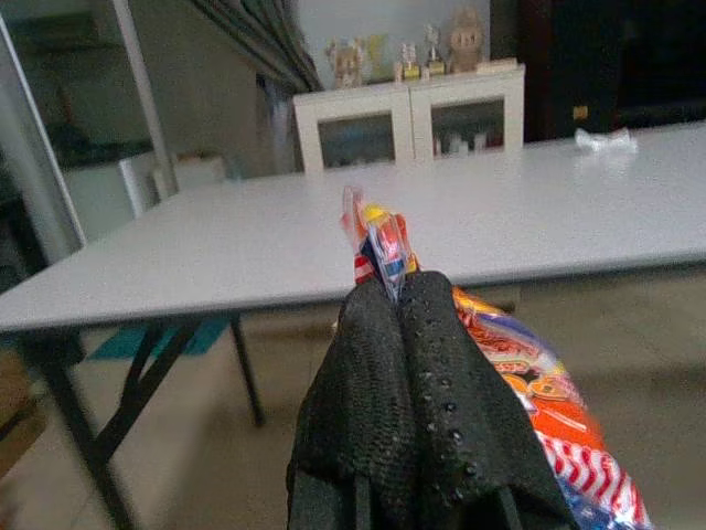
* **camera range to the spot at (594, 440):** 9.7 cm.
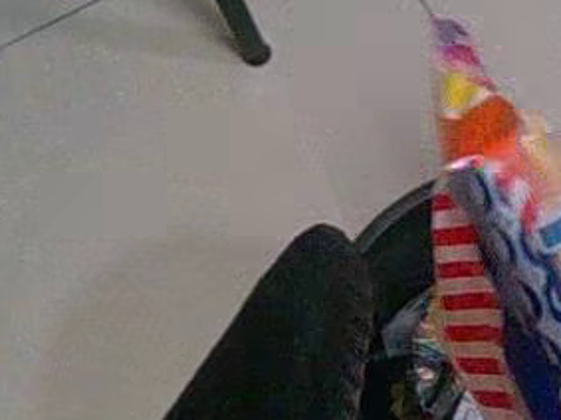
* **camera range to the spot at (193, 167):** 73.2 cm.
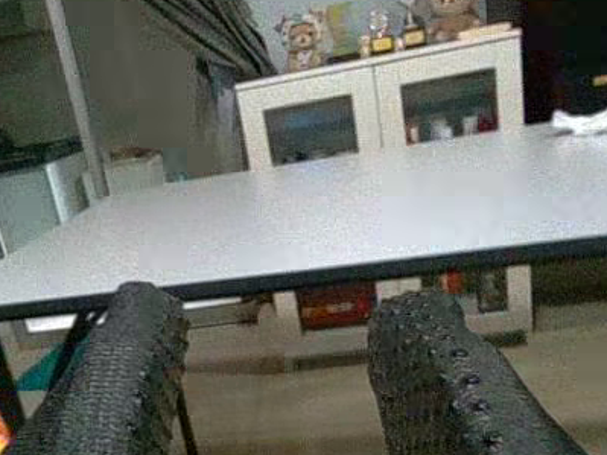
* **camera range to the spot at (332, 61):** 168.1 cm.
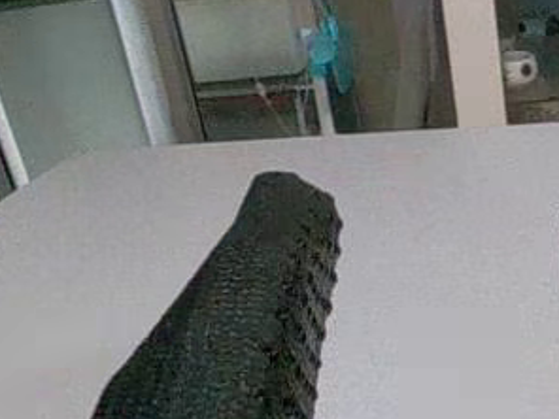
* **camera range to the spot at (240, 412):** 6.3 cm.
